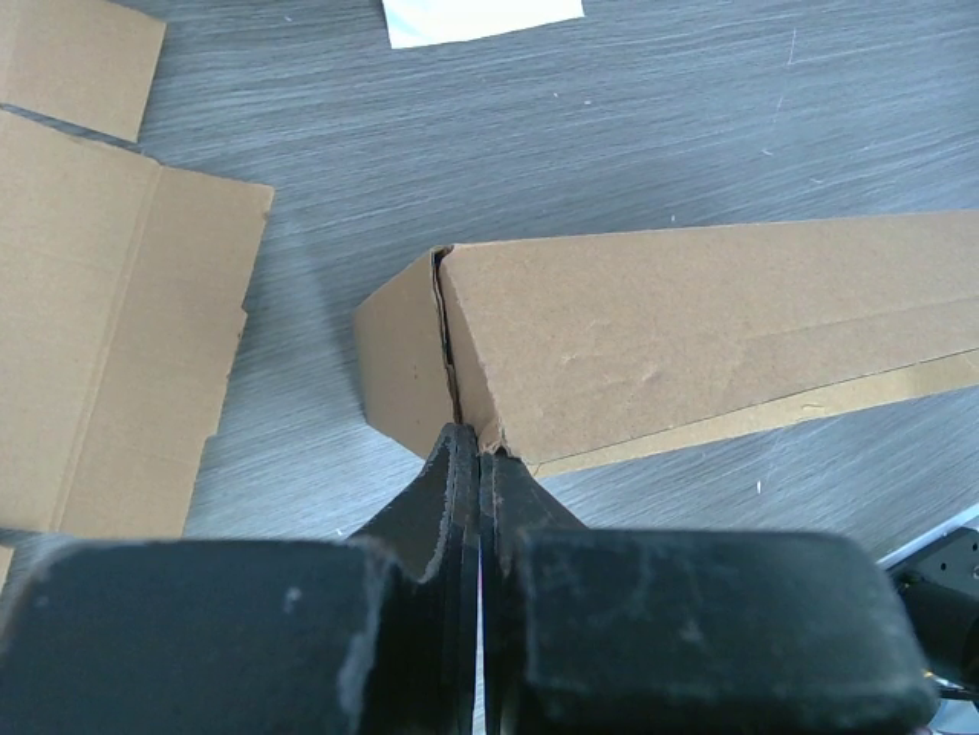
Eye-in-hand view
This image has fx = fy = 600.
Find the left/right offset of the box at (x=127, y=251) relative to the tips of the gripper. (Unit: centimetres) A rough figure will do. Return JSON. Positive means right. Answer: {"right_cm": -17}
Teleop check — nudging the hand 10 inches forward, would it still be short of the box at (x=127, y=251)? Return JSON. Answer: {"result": false}
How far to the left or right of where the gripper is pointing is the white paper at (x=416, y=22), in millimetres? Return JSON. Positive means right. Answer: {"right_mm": -35}
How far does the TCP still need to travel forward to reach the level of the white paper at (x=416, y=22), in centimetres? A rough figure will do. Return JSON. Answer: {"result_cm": 27}
